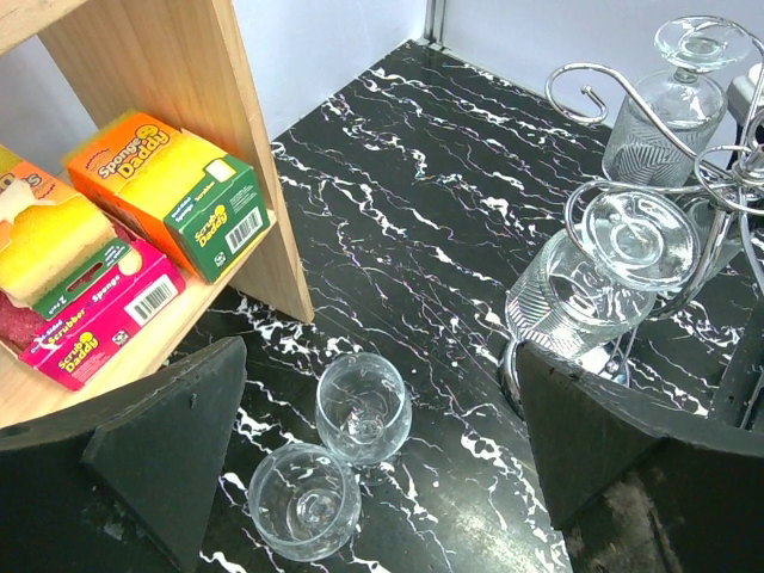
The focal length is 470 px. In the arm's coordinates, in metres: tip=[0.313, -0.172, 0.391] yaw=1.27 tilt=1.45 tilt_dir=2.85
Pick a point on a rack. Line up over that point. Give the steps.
Rack: pixel (165, 59)
Going straight down, the gripper lands at: (386, 517)
Gap right in the image ≈ -0.145 m
Gap up in the image ≈ 0.227 m
Image right, in the arm's axes = (cos(yaw), sin(yaw)) = (cos(1.27), sin(1.27)) = (0.296, 0.955)
Image up, in the arm's axes = (-sin(yaw), cos(yaw)) = (-0.955, 0.296)
Move = gap right · image right + gap up · image up = -0.145 · (0.296, 0.955) + 0.227 · (-0.955, 0.296) = (-0.260, -0.071) m
Target = tip + move = (0.313, -0.172) + (-0.260, -0.071) = (0.053, -0.243) m
Length of the move = √((-0.260)² + (-0.071)²) = 0.270 m
Lined up already (within 0.02 m)? 0.270 ≥ 0.02, so no
